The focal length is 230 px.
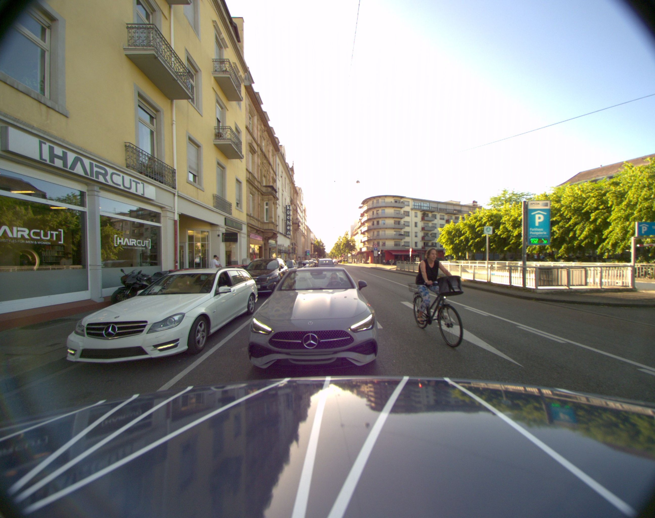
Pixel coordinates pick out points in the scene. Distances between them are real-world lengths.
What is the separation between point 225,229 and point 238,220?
88.3 inches

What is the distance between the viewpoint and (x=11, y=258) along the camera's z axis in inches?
341

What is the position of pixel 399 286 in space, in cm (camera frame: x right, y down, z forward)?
(408, 145, 1330)

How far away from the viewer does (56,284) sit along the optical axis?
231 inches

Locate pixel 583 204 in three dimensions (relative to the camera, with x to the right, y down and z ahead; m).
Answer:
(20.17, -4.47, 18.23)

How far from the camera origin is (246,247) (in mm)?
19001

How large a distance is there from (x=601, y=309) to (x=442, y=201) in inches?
2678

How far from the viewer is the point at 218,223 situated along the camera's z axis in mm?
14205

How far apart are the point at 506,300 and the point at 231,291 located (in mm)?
10291

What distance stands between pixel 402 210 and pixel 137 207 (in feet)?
202

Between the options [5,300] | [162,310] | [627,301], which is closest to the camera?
[162,310]

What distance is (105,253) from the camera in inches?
1275

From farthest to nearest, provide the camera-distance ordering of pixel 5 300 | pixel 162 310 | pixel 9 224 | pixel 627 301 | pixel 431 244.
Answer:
pixel 431 244
pixel 9 224
pixel 627 301
pixel 5 300
pixel 162 310

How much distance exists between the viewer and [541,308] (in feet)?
26.0

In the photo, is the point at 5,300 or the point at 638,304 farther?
the point at 638,304

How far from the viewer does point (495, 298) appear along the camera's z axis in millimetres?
9590

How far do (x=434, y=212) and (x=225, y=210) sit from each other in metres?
65.6

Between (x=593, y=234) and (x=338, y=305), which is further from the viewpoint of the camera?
(x=593, y=234)

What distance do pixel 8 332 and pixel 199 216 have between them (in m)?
8.18

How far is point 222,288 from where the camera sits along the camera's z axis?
6.50m

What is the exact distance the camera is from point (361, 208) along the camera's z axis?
247 feet

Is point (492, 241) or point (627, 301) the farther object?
point (492, 241)

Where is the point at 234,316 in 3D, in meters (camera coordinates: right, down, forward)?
(-2.27, 1.31, 5.52)
